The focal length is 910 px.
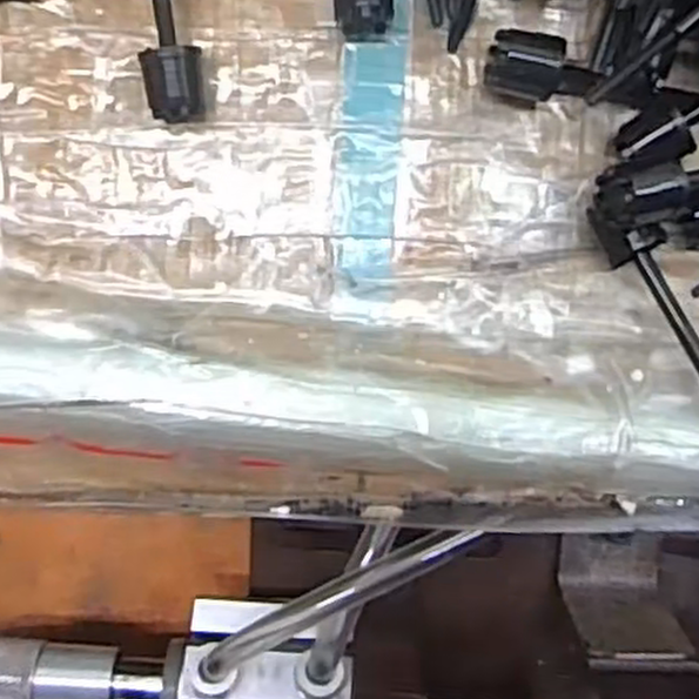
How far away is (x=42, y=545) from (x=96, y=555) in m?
0.02

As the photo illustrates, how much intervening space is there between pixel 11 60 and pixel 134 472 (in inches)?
4.23

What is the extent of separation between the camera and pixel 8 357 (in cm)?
21.7

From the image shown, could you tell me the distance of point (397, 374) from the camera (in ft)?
0.71

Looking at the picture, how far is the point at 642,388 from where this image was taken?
0.22 m

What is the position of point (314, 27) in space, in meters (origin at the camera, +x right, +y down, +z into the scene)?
(-0.009, -0.080, 0.228)

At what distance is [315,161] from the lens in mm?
229

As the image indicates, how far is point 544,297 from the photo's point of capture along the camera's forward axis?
0.23m

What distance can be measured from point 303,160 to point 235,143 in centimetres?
1.8

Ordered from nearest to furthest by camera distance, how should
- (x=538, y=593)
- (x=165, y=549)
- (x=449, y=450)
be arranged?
1. (x=449, y=450)
2. (x=538, y=593)
3. (x=165, y=549)

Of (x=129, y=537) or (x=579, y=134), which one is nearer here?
(x=579, y=134)

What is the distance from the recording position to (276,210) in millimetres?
229

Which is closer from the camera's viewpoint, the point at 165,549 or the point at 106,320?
the point at 106,320

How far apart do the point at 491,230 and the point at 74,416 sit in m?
0.11

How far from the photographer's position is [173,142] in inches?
9.01

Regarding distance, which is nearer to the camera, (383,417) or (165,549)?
(383,417)

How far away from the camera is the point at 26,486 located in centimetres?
23.2

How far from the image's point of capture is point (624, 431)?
0.21 m

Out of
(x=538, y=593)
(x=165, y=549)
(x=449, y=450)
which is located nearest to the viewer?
(x=449, y=450)

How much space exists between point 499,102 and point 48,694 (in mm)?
228

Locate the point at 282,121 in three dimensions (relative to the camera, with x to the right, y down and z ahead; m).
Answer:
(-0.017, -0.057, 0.228)

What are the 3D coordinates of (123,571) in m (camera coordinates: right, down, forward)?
(-0.091, 0.090, 0.363)
